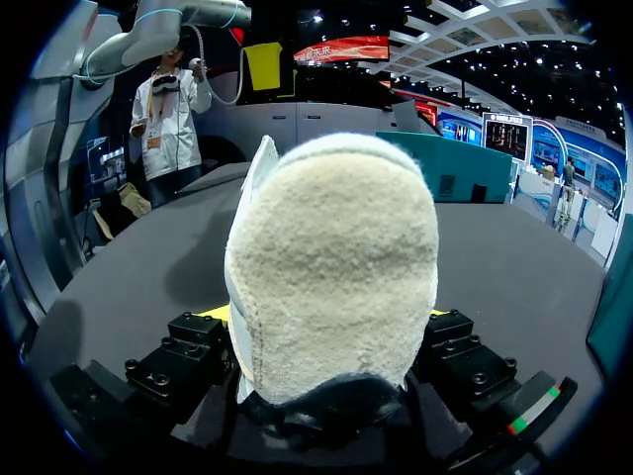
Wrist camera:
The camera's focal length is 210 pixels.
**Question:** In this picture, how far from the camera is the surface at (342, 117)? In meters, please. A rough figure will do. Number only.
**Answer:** 2.30

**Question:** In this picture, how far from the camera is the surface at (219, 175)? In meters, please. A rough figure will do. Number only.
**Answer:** 0.64

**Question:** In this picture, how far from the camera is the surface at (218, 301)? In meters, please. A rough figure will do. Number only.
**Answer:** 0.15

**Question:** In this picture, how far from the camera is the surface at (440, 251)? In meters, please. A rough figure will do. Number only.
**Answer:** 0.23

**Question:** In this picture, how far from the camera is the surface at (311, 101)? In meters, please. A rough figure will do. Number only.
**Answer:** 2.22

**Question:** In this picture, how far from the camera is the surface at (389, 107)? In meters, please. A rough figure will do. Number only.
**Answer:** 2.37

